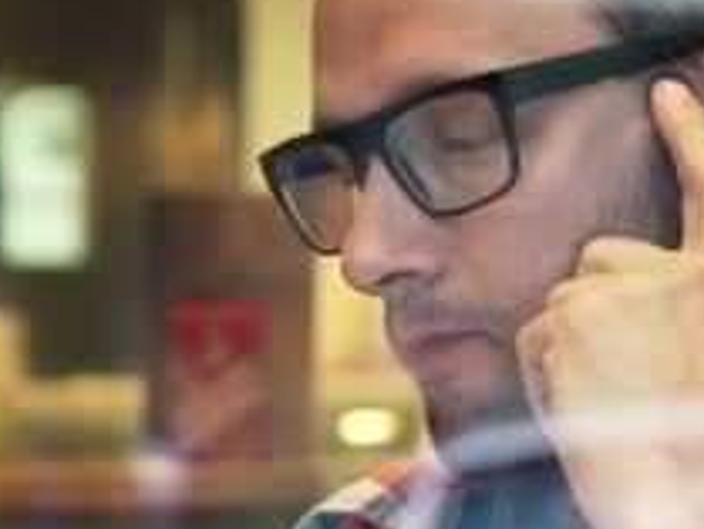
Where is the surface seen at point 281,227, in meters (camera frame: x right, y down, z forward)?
(-0.03, -0.02, 1.47)

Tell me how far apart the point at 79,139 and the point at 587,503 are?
419cm

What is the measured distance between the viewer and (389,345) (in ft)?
4.10

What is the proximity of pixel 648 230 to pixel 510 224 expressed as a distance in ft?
0.17

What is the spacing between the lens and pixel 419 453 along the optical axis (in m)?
1.35

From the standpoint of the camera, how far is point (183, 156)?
3408 mm

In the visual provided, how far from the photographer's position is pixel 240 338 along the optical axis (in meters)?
2.47

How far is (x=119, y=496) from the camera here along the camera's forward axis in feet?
12.0

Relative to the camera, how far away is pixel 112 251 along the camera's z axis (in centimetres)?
487

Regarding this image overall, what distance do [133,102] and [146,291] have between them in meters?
1.74

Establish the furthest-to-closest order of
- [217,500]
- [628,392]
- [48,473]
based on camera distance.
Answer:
[48,473] > [217,500] > [628,392]

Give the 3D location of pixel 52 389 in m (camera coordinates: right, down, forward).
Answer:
(-0.47, 0.20, 5.39)

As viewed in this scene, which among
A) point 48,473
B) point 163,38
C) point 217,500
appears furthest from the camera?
point 163,38

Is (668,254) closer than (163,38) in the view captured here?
Yes

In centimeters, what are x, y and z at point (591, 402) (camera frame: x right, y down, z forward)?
(8, 5, 113)

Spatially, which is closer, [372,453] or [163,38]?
[372,453]

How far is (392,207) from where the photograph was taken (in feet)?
3.93

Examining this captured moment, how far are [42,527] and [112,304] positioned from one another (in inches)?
16.2

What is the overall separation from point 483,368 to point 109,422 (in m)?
3.09

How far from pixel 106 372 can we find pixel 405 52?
11.9 feet

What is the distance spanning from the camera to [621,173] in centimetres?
117

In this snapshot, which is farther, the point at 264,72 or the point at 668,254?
the point at 264,72

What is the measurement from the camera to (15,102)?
5679 mm
